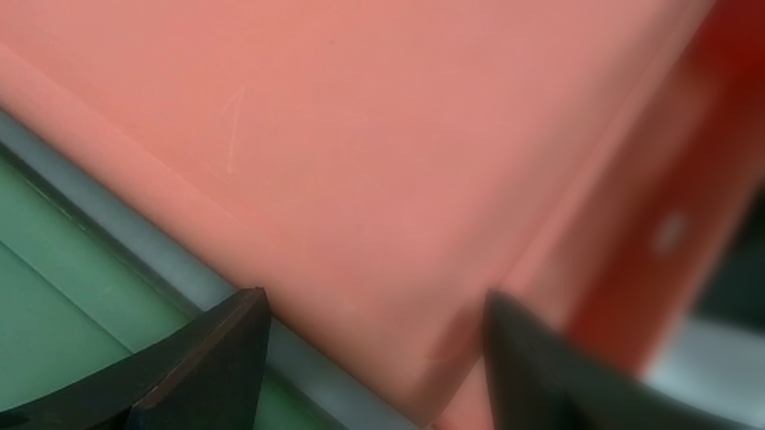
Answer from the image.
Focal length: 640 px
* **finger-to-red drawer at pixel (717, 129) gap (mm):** 158
